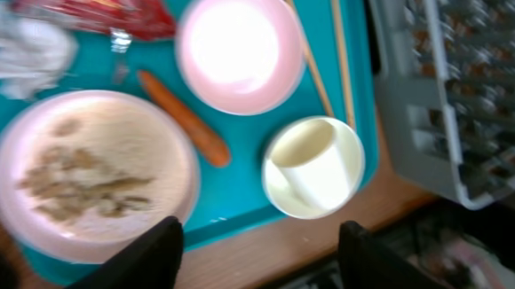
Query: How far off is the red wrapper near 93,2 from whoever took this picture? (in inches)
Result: 9.7
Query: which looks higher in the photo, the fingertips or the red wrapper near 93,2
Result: the red wrapper near 93,2
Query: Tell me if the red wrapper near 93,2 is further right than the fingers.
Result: no
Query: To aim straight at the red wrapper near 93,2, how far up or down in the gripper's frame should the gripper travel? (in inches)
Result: up by 2.5
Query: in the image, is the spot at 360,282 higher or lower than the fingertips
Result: lower
